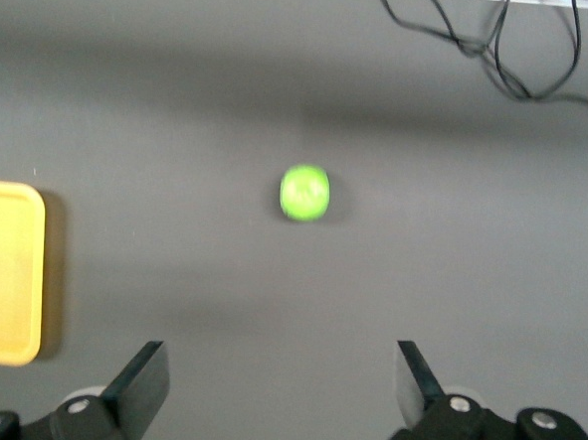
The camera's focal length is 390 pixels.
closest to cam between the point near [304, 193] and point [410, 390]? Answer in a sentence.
Pretty sure it's point [410, 390].
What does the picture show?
Two dark gripper fingers reach in over a gray surface with a small bright green object, part of a yellow item at the left and a tangled black cable at the top right.
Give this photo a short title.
Gripper Above a Gray Surface
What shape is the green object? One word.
Round
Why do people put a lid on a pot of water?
To make it boil faster
